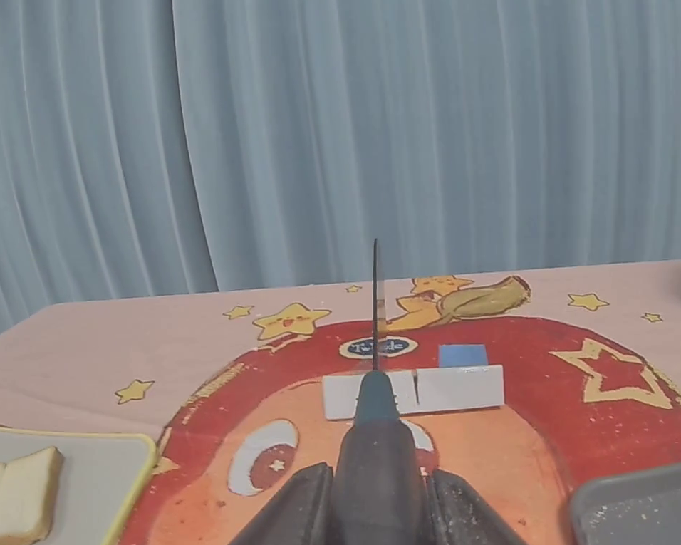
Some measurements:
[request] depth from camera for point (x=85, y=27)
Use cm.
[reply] ~89.6cm
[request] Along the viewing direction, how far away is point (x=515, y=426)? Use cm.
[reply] ~19.8cm
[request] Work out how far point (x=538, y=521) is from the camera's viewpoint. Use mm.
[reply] ~137mm
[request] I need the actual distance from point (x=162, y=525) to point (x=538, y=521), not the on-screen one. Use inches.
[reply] ~7.7in
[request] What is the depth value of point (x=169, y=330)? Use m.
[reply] ~0.413m
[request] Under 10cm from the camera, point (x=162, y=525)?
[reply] no
